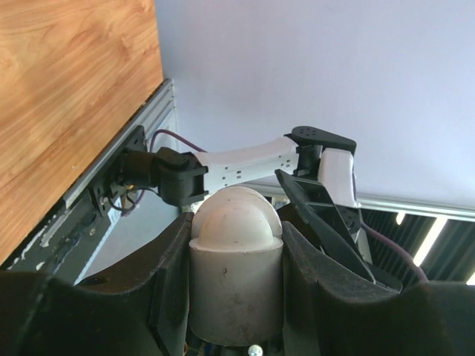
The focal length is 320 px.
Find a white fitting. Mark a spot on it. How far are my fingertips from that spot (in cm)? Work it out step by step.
Where the fingertips would meet: pixel (236, 221), depth ≈ 14.9 cm
White fitting: pixel (235, 285), depth ≈ 10.1 cm
Ahead = object depth - fingertip depth = 10.1 - 14.9 = -4.8 cm
Right of the fingertips ≈ 0.0 cm
Down from the fingertips ≈ 1.4 cm
Total distance = √(ahead² + right² + down²) = √((-4.8)² + 0.0² + 1.4²) = 5.0 cm
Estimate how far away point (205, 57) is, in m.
0.732
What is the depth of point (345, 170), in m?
0.531
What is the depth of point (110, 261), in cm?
56.8
